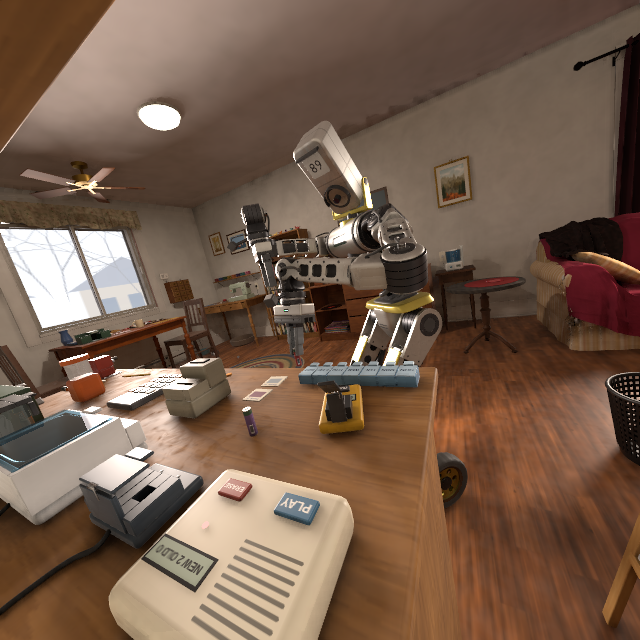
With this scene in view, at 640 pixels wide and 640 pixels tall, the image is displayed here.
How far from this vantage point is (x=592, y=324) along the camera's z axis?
1846 mm

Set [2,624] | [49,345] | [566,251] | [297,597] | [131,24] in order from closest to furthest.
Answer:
[297,597]
[2,624]
[131,24]
[566,251]
[49,345]

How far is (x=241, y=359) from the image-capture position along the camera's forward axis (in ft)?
11.69

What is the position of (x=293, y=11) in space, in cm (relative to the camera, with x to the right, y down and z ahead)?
(-15.4, -179.0, 150.8)

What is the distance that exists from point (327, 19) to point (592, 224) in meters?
2.56

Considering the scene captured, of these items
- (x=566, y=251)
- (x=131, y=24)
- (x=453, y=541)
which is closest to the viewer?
(x=453, y=541)

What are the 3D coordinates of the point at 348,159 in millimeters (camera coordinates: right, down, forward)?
(92, -517, 837)

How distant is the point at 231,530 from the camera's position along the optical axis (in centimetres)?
23.7

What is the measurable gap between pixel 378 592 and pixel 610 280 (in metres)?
2.44

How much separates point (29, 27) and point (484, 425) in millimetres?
1778

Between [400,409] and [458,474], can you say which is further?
[458,474]

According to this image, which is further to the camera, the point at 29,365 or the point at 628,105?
the point at 29,365

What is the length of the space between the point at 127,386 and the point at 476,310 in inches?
132.12

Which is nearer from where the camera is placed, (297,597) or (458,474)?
(297,597)

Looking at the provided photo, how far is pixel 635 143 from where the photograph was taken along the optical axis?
2.16 m

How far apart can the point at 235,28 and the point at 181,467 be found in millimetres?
2271

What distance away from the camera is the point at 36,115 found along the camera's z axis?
6.077ft

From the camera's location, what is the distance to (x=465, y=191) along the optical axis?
9.255ft

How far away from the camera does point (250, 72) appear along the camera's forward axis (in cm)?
188.2

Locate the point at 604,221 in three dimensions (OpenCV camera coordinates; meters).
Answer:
(2.373, -0.822, 2.169)

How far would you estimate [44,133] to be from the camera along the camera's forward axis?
6.701ft

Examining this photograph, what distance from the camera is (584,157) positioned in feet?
7.81

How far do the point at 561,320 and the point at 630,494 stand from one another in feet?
5.11
